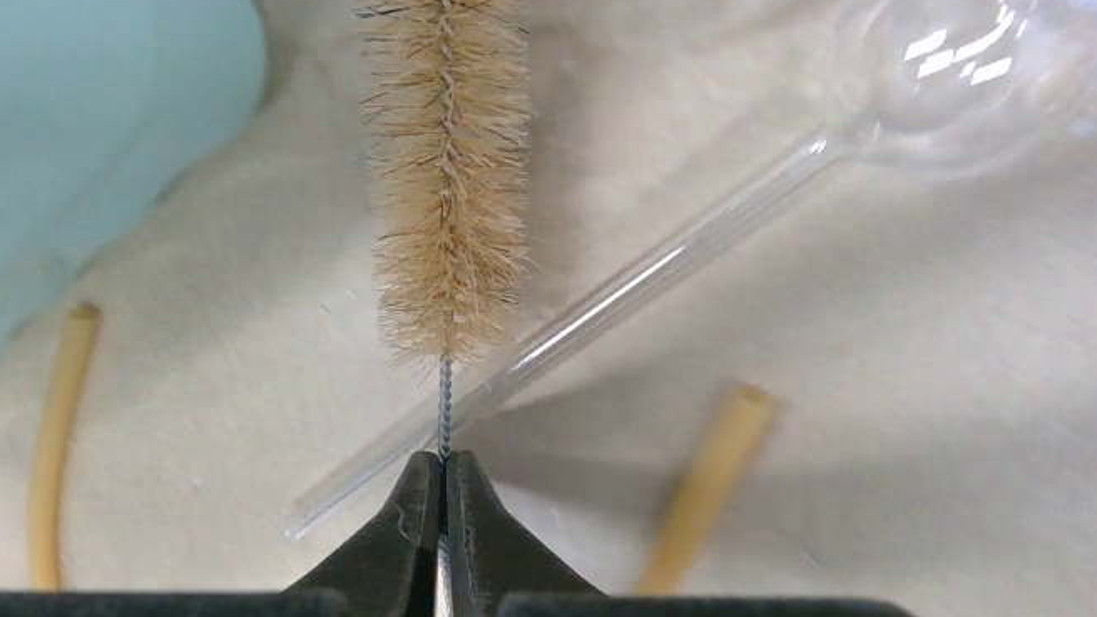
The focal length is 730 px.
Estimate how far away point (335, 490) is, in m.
0.17
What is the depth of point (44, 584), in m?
0.22
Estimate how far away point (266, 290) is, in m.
0.16
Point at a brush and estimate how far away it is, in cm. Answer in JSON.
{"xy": [445, 39], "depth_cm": 11.0}
